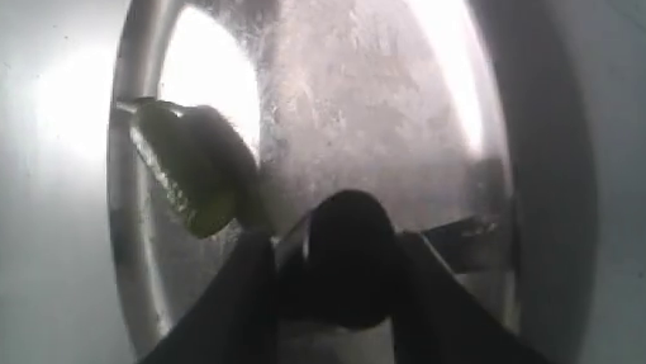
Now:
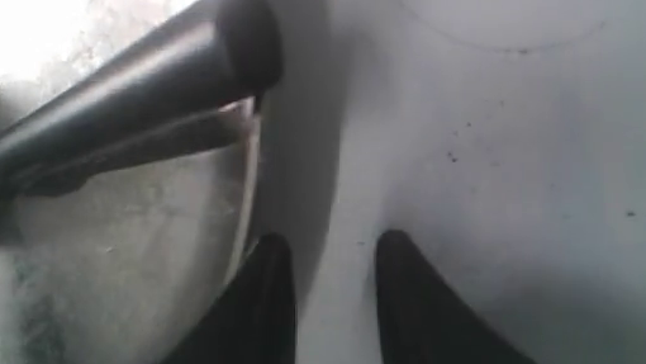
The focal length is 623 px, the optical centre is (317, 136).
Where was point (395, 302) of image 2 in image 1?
on the gripper
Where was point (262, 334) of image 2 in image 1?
on the gripper
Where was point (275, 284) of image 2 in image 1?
on the gripper
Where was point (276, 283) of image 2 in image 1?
on the gripper
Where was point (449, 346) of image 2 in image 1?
on the gripper
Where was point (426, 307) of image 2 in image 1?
on the gripper
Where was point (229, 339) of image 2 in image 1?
on the gripper
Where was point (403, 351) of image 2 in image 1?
on the gripper
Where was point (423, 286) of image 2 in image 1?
on the gripper
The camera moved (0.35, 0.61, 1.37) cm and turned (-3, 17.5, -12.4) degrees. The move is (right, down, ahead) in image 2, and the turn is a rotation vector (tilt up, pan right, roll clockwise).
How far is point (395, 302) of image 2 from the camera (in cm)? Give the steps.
In image 1: it moves with the camera, so can't triangulate
Depth by eye ~ 9.2 cm
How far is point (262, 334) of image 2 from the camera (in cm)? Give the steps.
In image 1: it moves with the camera, so can't triangulate
Depth by eye ~ 8.7 cm
